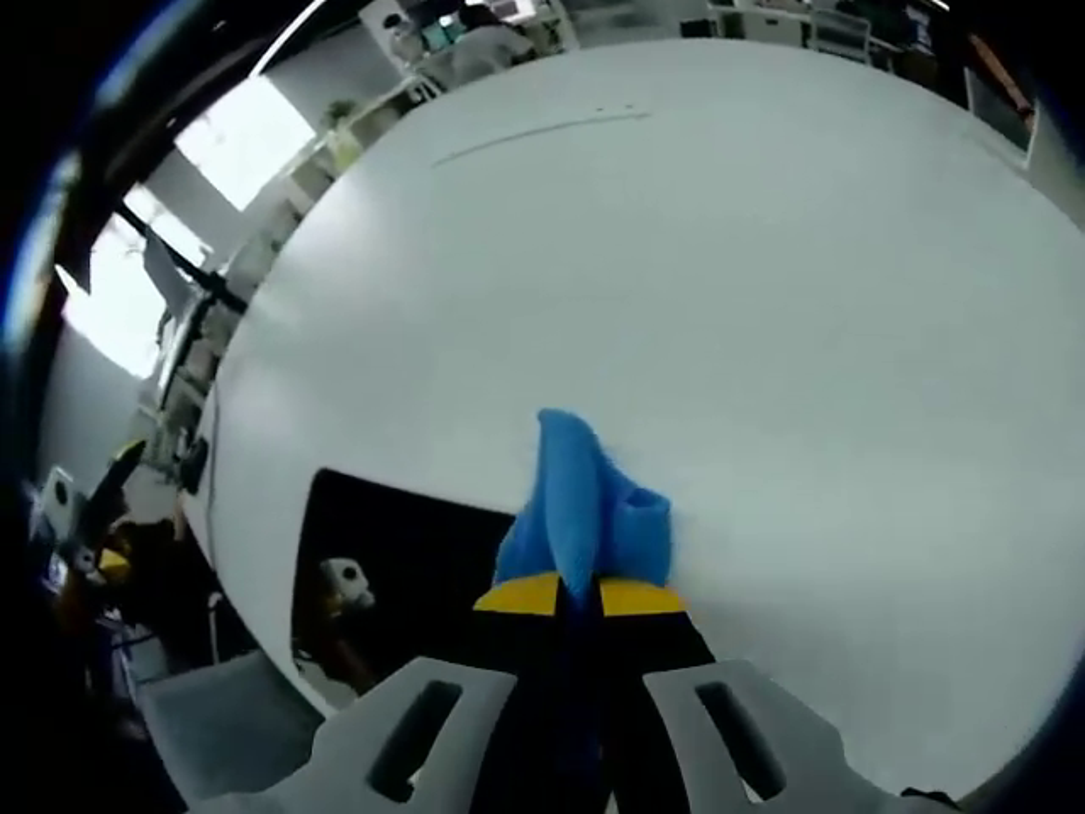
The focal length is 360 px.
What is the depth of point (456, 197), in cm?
29.9
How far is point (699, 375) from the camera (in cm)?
15.4
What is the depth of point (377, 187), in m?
0.424
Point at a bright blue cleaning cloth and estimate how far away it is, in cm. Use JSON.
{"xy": [585, 524], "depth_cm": 10.6}
